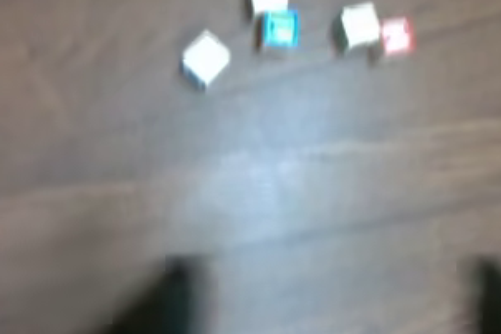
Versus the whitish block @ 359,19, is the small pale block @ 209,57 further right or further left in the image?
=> left
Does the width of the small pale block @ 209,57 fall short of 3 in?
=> yes
